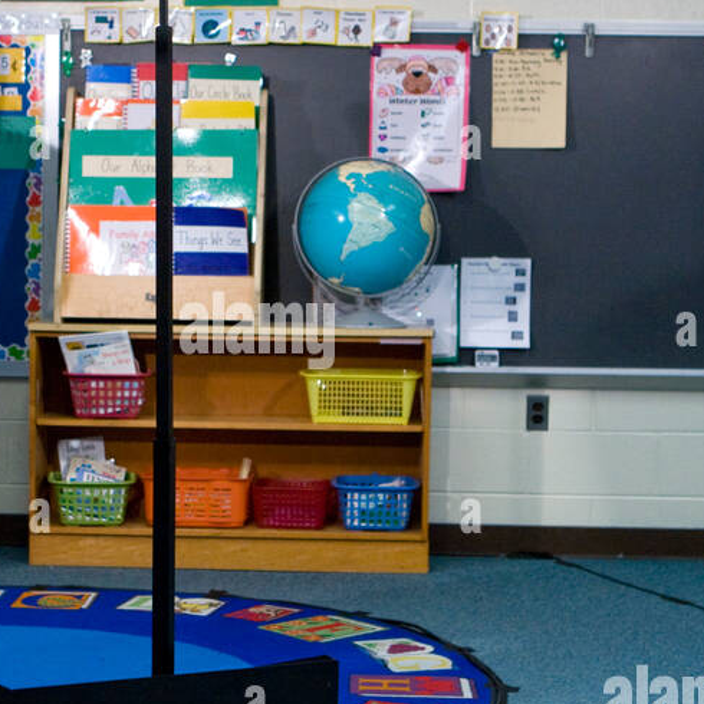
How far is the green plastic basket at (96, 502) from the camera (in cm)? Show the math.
Endpoints: (49, 482), (133, 482)
Actual span ~ 25.7 cm
Span in pixels = 133 - 49 = 84 px
Focal length ~ 1500 px
Depth = focal length * actual span / span in pixels = 1500 * 25.7 / 84 = 458.9 cm
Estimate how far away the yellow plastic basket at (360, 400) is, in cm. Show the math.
Endpoints: (306, 395), (414, 395)
Actual span ~ 32.8 cm
Span in pixels = 414 - 306 = 108 px
Depth = focal length * actual span / span in pixels = 1500 * 32.8 / 108 = 455.6 cm
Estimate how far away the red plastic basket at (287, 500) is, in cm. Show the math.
Endpoints: (251, 503), (332, 505)
Actual span ~ 24.9 cm
Span in pixels = sqrt((332 - 251)**2 + (505 - 503)**2) = 81 px
Depth = focal length * actual span / span in pixels = 1500 * 24.9 / 81 = 461.1 cm
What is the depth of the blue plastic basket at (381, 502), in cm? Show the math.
Endpoints: (333, 485), (419, 485)
Actual span ~ 26.3 cm
Span in pixels = 419 - 333 = 86 px
Depth = focal length * actual span / span in pixels = 1500 * 26.3 / 86 = 458.7 cm
